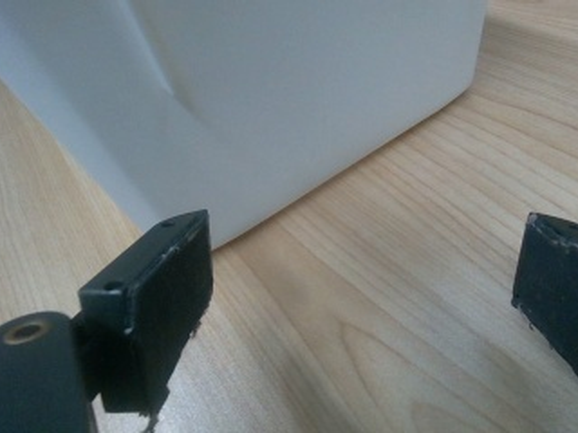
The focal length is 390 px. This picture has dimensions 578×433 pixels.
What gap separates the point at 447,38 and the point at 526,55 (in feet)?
0.265

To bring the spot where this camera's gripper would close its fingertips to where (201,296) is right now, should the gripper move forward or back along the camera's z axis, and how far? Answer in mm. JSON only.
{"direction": "back", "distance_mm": 21}

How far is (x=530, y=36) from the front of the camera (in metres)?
0.200

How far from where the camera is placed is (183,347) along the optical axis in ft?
0.268

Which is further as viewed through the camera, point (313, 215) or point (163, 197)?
point (313, 215)

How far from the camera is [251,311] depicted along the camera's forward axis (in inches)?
5.22

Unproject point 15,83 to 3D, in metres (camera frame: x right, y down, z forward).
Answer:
(-0.057, -0.028, 0.088)

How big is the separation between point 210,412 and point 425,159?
0.121 m

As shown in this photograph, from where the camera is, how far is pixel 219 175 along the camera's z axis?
12.4cm

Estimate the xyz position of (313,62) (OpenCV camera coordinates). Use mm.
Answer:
(7, -46, 116)

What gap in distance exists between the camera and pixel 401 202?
0.484ft

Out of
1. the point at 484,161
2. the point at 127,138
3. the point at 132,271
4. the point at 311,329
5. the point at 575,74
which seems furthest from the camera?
the point at 575,74

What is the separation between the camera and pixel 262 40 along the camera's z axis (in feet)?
0.340

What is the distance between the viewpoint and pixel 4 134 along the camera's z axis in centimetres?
24.7

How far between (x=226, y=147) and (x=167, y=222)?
38 millimetres

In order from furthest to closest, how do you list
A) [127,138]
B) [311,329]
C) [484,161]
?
[484,161]
[311,329]
[127,138]

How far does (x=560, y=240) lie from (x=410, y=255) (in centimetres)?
5.9

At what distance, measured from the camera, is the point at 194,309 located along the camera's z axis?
0.285 ft

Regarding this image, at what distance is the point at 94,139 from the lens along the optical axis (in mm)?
98

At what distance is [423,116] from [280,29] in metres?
0.086

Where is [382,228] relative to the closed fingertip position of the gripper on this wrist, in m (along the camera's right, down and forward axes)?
(0.015, -0.002, 0.031)

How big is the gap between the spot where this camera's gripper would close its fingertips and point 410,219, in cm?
4.1

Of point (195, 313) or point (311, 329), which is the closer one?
point (195, 313)

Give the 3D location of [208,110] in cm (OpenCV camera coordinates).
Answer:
(-2.1, -2.8, 10.8)

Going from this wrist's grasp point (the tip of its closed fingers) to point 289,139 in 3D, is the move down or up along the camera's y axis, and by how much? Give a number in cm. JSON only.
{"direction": "up", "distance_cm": 3.2}

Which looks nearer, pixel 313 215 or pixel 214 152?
pixel 214 152

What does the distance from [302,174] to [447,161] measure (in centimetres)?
6.1
